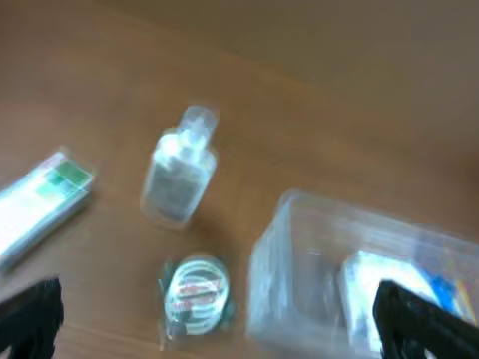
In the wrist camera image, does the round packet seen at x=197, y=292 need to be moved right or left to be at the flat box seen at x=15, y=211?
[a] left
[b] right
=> [a] left
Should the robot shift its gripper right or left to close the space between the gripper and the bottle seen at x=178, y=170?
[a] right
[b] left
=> [b] left
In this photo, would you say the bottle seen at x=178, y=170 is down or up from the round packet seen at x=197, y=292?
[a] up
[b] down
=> [a] up
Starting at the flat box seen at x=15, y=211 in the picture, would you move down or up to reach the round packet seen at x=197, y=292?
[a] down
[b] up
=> [a] down
